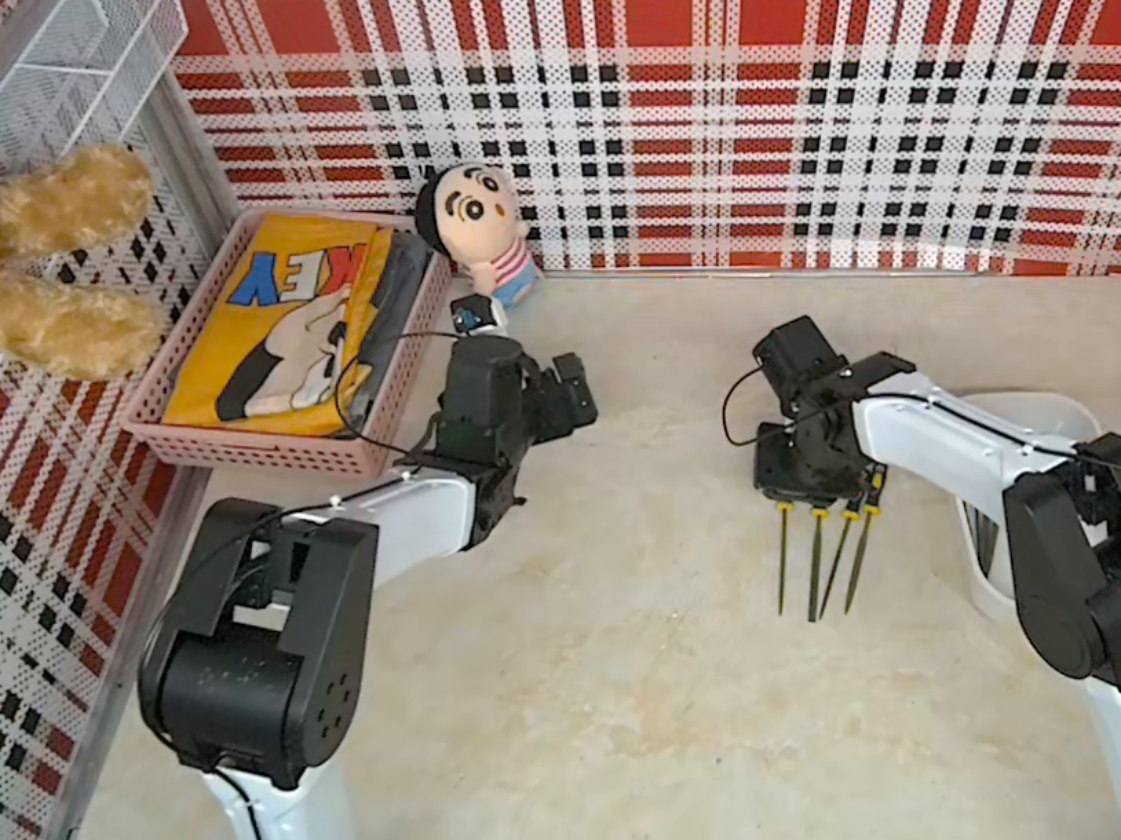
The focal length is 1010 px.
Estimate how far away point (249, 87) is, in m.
1.084
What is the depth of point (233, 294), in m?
1.113
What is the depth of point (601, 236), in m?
1.266
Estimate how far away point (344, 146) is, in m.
1.146
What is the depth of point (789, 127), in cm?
113.8
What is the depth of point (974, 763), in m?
0.874
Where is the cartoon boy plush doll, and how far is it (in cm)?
(468, 208), 110.6 cm
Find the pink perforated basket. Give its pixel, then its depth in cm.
(289, 450), 102.1 cm
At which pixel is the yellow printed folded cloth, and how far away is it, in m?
(284, 340), 1.087 m
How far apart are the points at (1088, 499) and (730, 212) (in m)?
0.688
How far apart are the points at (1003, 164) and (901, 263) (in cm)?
18.2
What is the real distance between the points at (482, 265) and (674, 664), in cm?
50.5
